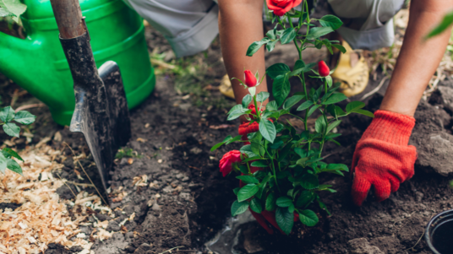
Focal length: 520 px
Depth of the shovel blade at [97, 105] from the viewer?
87.7 centimetres
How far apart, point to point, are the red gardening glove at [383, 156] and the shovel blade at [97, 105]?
47.9 centimetres
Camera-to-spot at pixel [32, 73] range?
90.9 centimetres
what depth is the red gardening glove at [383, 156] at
75.3 centimetres
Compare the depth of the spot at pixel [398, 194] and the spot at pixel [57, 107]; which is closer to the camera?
the spot at pixel [398, 194]
